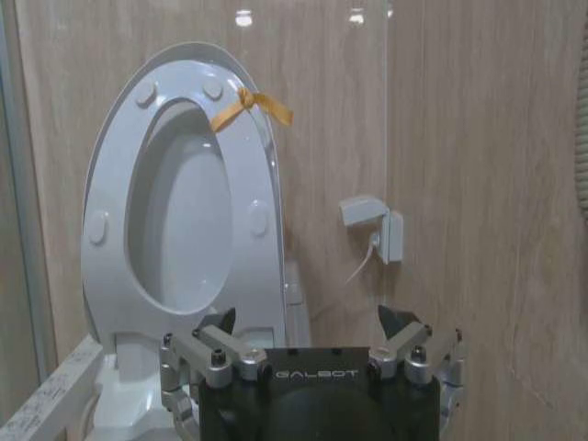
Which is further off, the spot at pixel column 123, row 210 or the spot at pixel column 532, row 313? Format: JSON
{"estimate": "spot at pixel column 123, row 210"}
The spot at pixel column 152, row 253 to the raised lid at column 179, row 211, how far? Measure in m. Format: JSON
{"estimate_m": 0.082}
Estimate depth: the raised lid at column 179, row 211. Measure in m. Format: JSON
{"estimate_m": 0.616}
